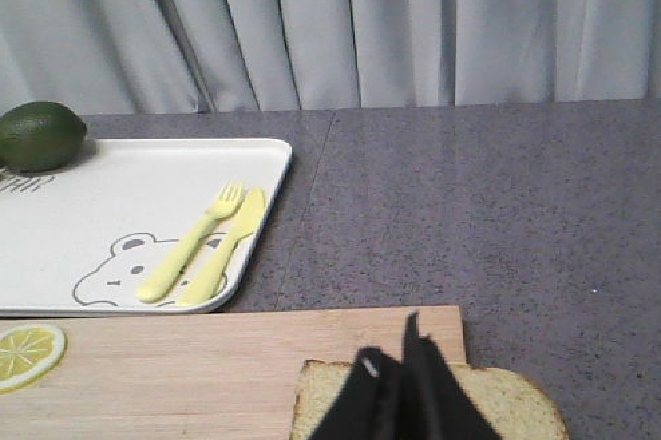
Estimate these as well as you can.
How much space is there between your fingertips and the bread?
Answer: From the fingertips, the distance to the bread comes to 9.7 inches.
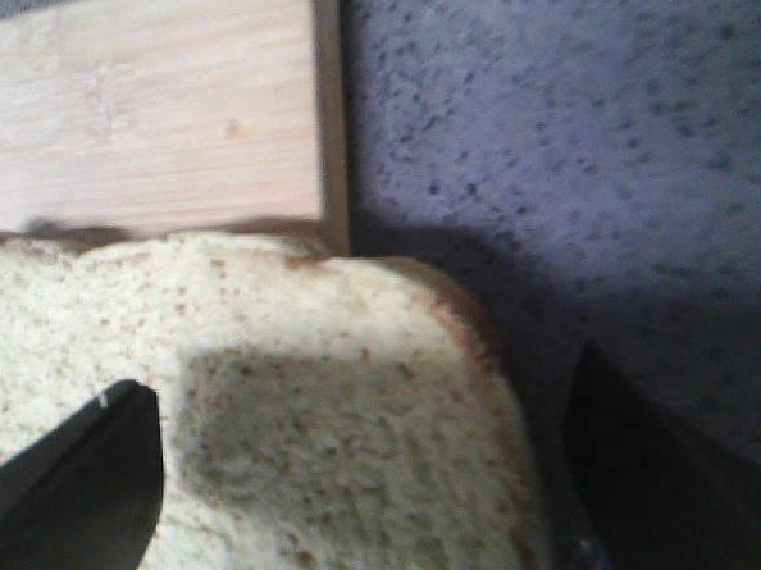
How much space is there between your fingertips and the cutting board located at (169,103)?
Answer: From the fingertips, the distance to the cutting board comes to 3.9 inches.
